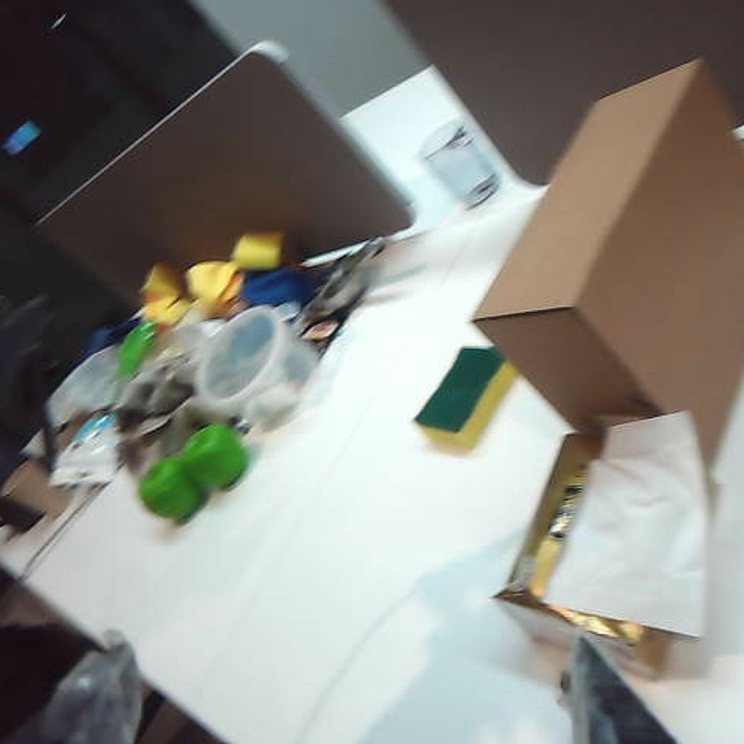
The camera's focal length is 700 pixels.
1. How far must I push the gripper forward so the fingertips line up with the brown cardboard box at (647,248)?
14.1 inches
2. how far to the gold tissue pack at (546,563) from the fingertips
14.4 inches
3. Can you confirm the brown cardboard box at (647,248) lies to the right of the end effector? (yes/no)
yes
